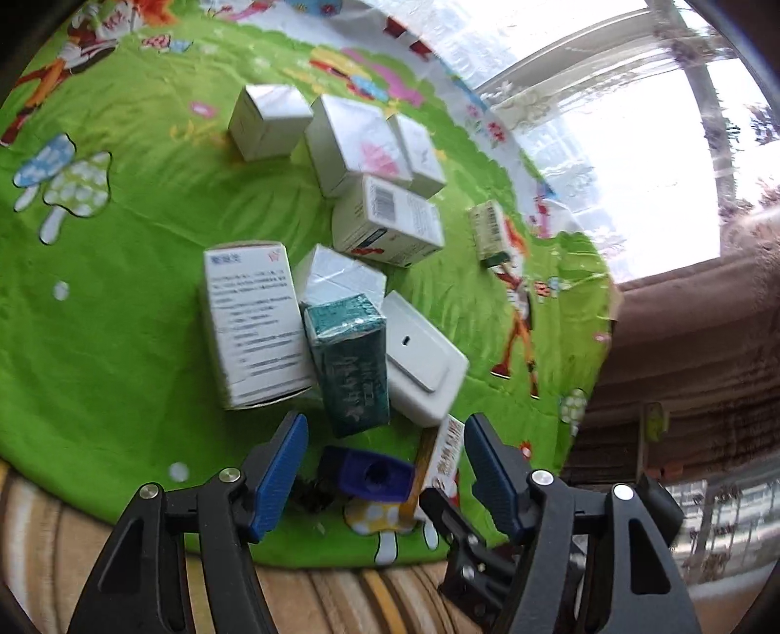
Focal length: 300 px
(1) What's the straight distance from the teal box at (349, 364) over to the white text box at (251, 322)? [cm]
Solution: roughly 4.4 cm
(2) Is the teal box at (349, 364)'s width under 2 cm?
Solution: no
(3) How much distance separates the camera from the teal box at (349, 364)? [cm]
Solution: Roughly 12.2 cm from the viewpoint.
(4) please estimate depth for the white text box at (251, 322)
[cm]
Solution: Maybe 11.4 cm.
